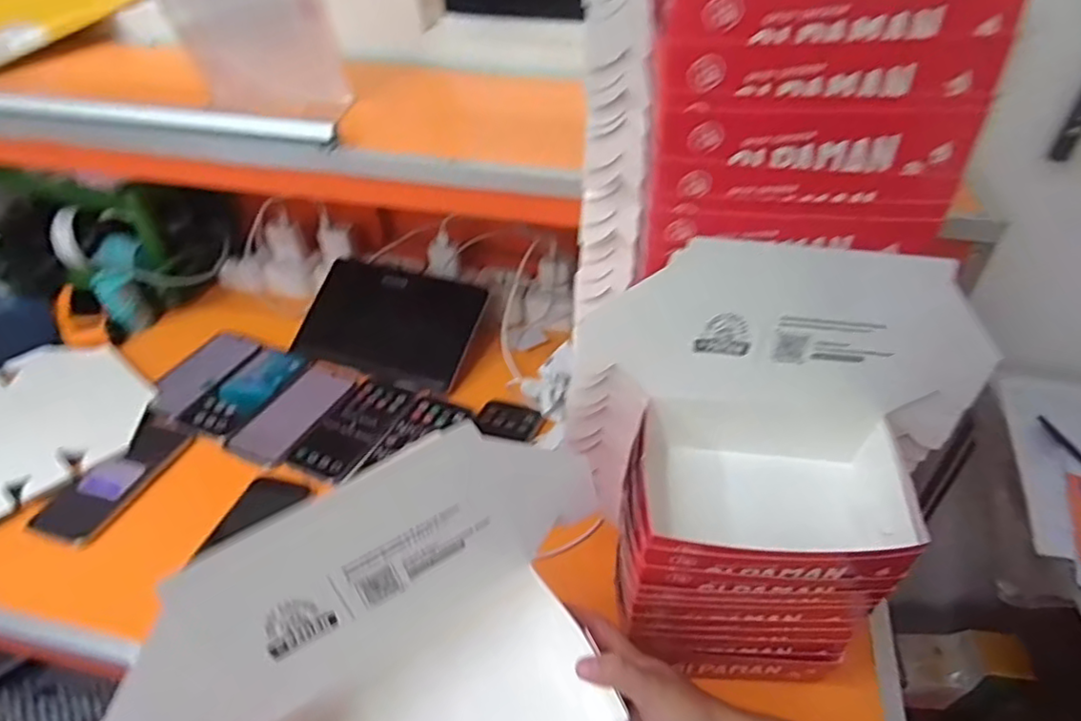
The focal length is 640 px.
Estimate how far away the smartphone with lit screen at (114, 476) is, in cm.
73.0
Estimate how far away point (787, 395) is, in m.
0.385
